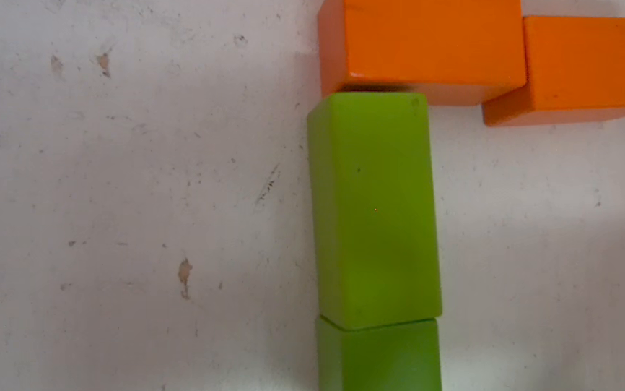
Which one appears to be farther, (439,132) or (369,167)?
(439,132)

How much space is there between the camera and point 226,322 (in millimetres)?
146

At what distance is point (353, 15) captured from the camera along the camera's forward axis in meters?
0.131

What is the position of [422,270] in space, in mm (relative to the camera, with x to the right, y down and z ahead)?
(31, 19, 131)

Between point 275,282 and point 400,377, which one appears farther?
point 275,282

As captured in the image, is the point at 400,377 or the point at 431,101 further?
the point at 431,101

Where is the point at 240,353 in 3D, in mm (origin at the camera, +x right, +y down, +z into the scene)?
(-20, 44, 147)

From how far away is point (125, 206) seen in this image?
0.142m

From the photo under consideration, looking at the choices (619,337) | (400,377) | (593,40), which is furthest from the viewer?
(619,337)

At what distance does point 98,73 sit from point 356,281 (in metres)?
0.091

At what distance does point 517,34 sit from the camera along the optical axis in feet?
0.467

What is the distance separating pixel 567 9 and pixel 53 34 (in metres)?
0.178

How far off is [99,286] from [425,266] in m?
0.090

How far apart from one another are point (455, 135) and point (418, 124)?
0.039m

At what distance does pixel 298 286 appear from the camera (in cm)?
15.1

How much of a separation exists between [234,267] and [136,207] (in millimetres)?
32

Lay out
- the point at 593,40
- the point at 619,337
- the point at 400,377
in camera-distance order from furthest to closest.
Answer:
the point at 619,337, the point at 593,40, the point at 400,377

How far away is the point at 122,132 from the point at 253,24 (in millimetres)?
50

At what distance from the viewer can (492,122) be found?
0.164m

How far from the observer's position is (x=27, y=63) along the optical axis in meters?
0.139

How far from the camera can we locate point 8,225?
0.136 meters

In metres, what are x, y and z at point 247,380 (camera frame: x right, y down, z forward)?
(-0.018, 0.051, 0.147)

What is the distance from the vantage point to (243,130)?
0.494 ft
